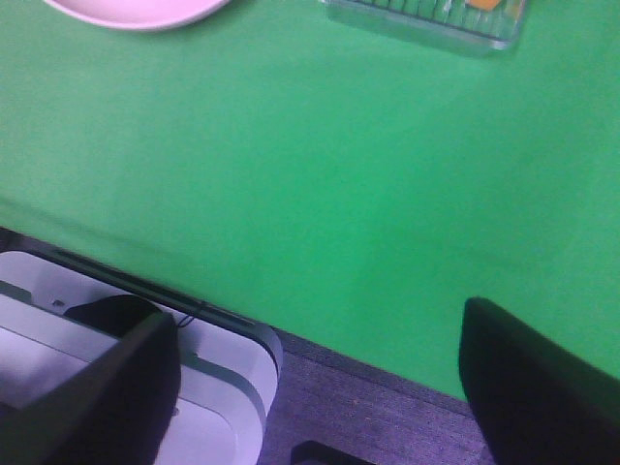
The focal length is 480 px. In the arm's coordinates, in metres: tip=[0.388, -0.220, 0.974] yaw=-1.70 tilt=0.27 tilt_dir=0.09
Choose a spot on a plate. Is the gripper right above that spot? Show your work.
Plate: at (102, 15)
Going straight down, the gripper lands at: (322, 226)
Error right in the image ≈ -0.158 m
Error up in the image ≈ 0.149 m
Image right, in the arm's axes = (cos(yaw), sin(yaw)) = (cos(-1.70), sin(-1.70)) = (-0.129, -0.992)
Image up, in the arm's axes = (-sin(yaw), cos(yaw)) = (0.992, -0.129)
Move = error right × image right + error up × image up = -0.158 × (-0.129, -0.992) + 0.149 × (0.992, -0.129) = (0.168, 0.138) m
Goal = tip + move = (0.388, -0.220) + (0.168, 0.138) = (0.556, -0.082) m
Length of the move = √(0.168² + 0.138²) = 0.217 m
Lined up (within 0.02 m)? 0.217 ≥ 0.02, so no
